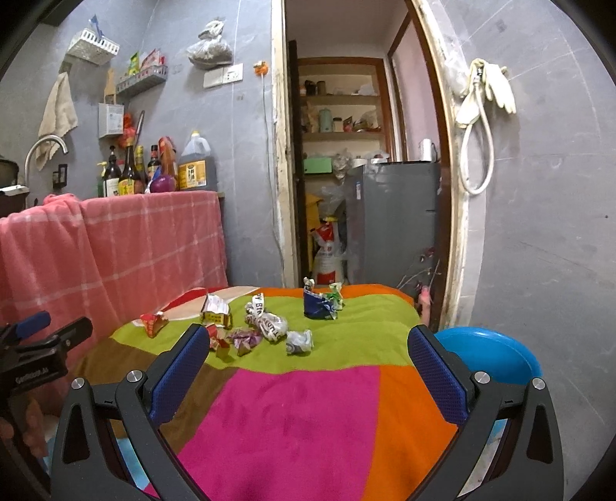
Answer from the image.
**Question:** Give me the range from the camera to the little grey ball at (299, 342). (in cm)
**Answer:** It's roughly 28.7 cm from the lens.

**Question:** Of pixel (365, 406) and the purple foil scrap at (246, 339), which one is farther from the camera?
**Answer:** the purple foil scrap at (246, 339)

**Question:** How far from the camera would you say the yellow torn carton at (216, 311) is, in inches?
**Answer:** Close to 14.9 in.

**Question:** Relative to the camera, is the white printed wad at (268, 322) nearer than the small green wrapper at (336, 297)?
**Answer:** yes

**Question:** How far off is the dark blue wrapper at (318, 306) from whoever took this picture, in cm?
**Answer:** Estimated at 37.6 cm.

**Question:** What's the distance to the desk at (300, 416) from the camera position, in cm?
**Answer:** It's 19.0 cm away.

